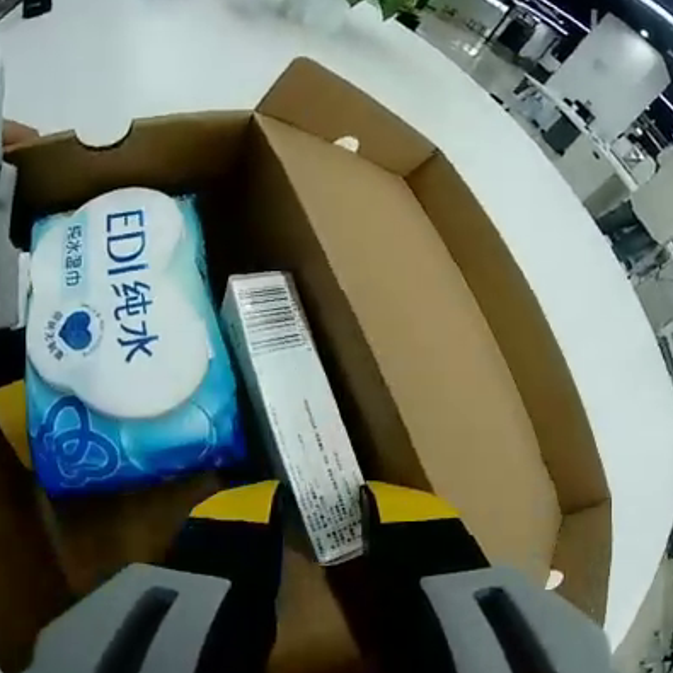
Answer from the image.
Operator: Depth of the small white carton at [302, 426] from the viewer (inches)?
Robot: It's 5.0 in away.
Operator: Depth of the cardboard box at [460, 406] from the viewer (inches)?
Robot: It's 5.7 in away.
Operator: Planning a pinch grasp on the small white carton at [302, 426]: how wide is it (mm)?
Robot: It's about 30 mm across.
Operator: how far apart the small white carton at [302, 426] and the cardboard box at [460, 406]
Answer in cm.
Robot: Around 7.0 cm, point to point.
